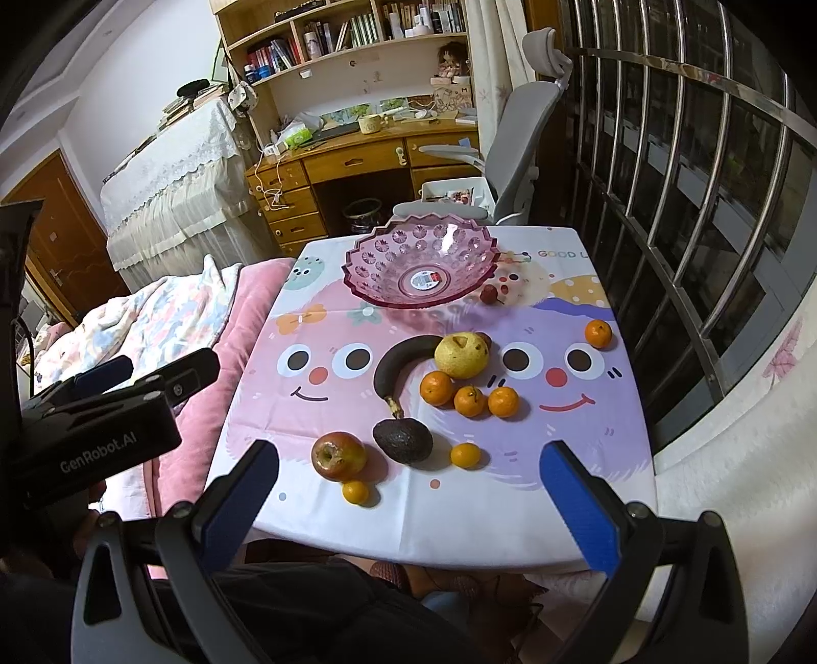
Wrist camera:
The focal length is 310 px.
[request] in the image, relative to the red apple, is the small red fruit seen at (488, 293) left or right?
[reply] right
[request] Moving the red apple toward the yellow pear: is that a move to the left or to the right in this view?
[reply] right
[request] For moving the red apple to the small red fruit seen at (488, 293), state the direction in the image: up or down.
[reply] up
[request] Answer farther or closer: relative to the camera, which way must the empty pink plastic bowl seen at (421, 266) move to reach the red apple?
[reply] closer
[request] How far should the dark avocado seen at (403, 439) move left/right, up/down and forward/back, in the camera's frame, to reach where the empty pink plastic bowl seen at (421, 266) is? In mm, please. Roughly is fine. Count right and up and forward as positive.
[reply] (+30, +274, +252)
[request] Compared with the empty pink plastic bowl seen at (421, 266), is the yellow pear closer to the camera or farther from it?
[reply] closer
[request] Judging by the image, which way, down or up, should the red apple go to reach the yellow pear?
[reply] up
